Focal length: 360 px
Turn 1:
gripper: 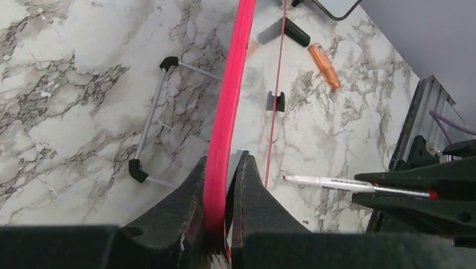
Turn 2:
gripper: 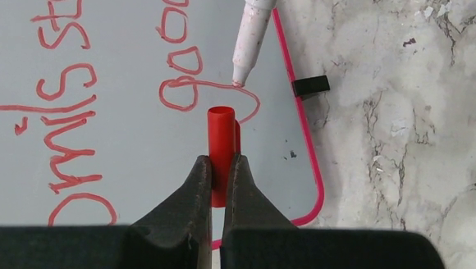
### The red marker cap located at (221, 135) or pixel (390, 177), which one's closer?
the red marker cap located at (221, 135)

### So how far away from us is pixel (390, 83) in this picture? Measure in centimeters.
27.8 cm

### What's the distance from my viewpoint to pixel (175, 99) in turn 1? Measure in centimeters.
40.5 cm

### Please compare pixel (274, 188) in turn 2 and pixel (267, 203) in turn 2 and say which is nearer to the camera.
pixel (267, 203) in turn 2

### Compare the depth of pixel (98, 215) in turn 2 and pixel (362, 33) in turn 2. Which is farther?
pixel (362, 33) in turn 2

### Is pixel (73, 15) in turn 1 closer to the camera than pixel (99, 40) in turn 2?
no

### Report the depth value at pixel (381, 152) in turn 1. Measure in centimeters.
60.1 cm

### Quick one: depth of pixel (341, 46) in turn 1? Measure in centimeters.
65.1 cm

